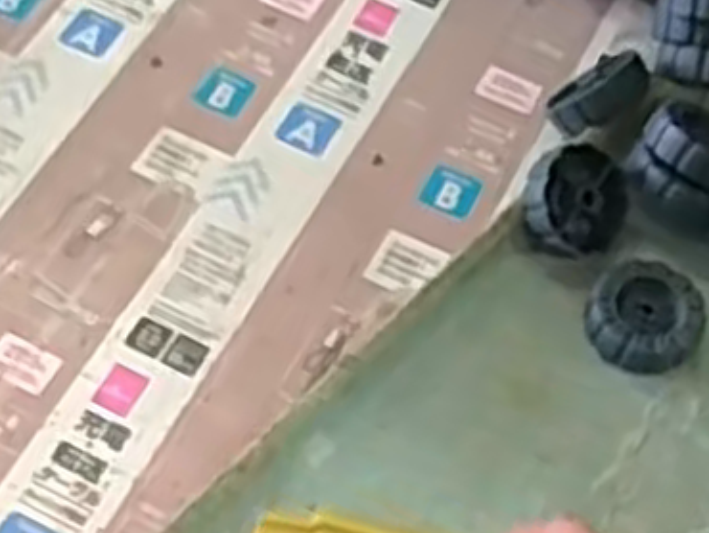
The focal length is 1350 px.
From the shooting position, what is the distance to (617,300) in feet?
1.492

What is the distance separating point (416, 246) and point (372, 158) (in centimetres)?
4.2

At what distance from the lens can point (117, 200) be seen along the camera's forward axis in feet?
1.606

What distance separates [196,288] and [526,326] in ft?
0.378

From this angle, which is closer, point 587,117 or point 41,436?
point 41,436

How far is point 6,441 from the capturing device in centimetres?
43.6

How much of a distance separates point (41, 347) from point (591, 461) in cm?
18.8

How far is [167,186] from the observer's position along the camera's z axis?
0.495 m

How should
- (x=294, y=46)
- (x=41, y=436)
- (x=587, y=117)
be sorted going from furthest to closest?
(x=294, y=46) > (x=587, y=117) > (x=41, y=436)

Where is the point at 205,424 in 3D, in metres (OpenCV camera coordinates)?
(-0.049, 0.052, 0.441)

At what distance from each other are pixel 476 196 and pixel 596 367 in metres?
0.085

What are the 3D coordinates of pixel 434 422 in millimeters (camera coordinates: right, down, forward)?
(26, 51, 434)

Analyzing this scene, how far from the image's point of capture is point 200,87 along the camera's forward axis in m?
0.521

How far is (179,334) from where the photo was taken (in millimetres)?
461

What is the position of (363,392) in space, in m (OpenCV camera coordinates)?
(0.003, 0.040, 0.432)

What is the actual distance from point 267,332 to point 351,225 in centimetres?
5.5

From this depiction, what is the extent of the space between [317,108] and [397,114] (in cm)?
3.1

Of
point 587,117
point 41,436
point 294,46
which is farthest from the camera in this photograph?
point 294,46

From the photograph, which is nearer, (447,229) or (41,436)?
(41,436)

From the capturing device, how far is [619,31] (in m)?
0.546

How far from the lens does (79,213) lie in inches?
19.14

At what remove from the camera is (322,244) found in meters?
0.484
